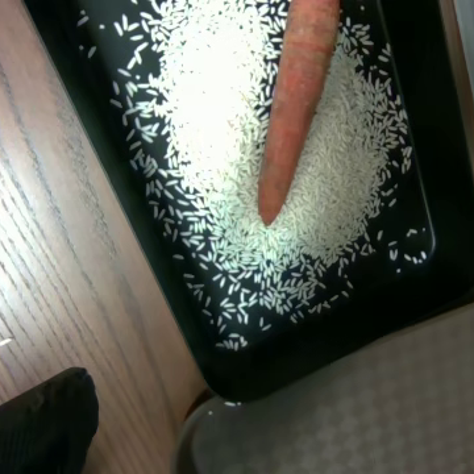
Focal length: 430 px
Query: Estimate how much forward motion is left before the fingertips come level with the black tray seen at (398,298). Reply in plain English.
Result: 17.5 centimeters ahead.
Query: How should I move, left or right, to get my gripper in line with the black tray seen at (398,298)? Reply in plain English.
Result: I'd say right.
Query: how far is the carrot seen at (310,37) in front of gripper along the direction its pointing
Reply in plain English.
Result: 16.7 centimeters along the approach axis.
Query: State the lateral offset of the carrot seen at (310,37) with respect to the gripper tips. Reply in plain English.
Result: My estimate is 0.9 centimeters right.
